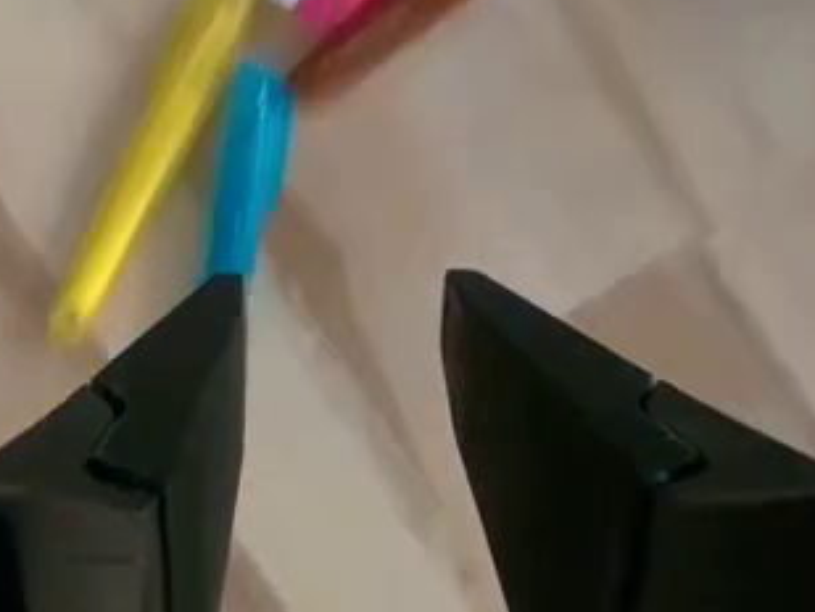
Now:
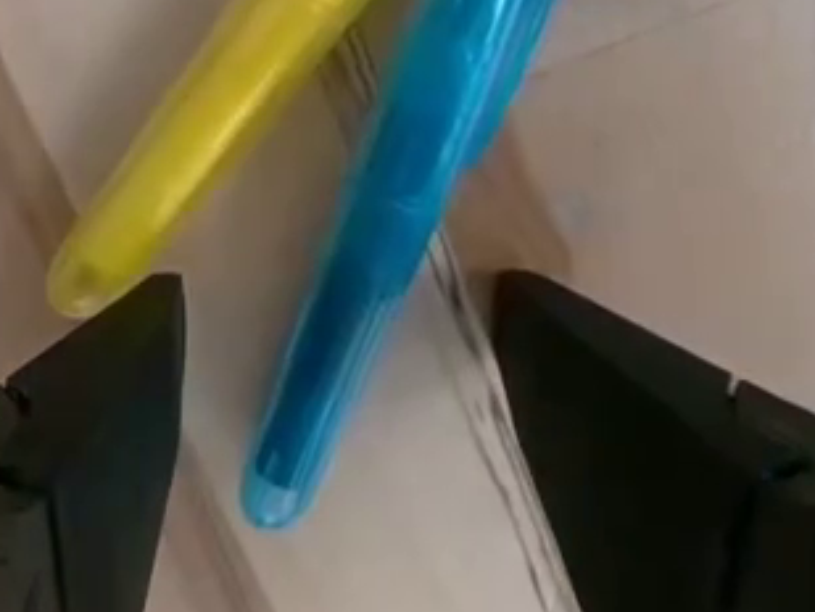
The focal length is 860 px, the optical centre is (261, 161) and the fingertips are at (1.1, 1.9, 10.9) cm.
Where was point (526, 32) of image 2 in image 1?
[280, 139]
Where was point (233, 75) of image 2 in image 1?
[134, 181]
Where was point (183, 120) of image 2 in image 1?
[114, 211]
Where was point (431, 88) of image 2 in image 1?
[238, 173]
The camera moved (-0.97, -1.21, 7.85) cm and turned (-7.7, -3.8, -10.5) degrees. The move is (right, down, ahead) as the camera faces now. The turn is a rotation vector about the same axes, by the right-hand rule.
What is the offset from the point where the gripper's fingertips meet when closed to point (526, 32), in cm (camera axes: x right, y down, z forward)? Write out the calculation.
In image 1: (280, 139)
Lens distortion: small
With the camera's turn undone = (280, 139) rotated by (7.7, 3.8, 10.5) degrees = (352, 32)
Shift in x = 352 - 526 = -174 px
Pixels from centre = 352 - 261 = 91 px
Depth = (focal length · move right - pixels from centre · move ahead) / shift = (860 · (-0.97) - 91 · 7.85) / (-174) = (-834.2 - 714.35) / (-174) = -1548.55 / (-174) = 8.9 cm
Right of the camera = (x - centre x) · depth / focal length = (526 - 261) · 8.9 / 860 = 2.7 cm
Down from the camera = (y - centre y) · depth / focal length = (32 - 161) · 8.9 / 860 = -1.3 cm
Offset = (right, down, depth) - fingertips = (2.7, -1.3, 8.9) - (1.1, 1.9, 10.9) = (1.6, -3.2, -2.0) cm
If I closed now, would that point be between the fingertips? no
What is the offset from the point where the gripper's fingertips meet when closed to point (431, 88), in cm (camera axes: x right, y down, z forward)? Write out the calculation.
In image 1: (238, 173)
Lens distortion: small
With the camera's turn undone = (238, 173) rotated by (7.7, 3.8, 10.5) degrees = (304, 58)
Shift in x = 304 - 431 = -127 px
Pixels from centre = 304 - 261 = 43 px
Depth = (focal length · move right - pixels from centre · move ahead) / shift = (860 · (-0.97) - 43 · 7.85) / (-127) = (-834.2 - 337.55) / (-127) = -1171.75 / (-127) = 9.2 cm
Right of the camera = (x - centre x) · depth / focal length = (431 - 261) · 9.2 / 860 = 1.8 cm
Down from the camera = (y - centre y) · depth / focal length = (88 - 161) · 9.2 / 860 = -0.8 cm
Offset = (right, down, depth) - fingertips = (1.8, -0.8, 9.2) - (1.1, 1.9, 10.9) = (0.7, -2.7, -1.7) cm
If I closed now, would that point be between the fingertips? no
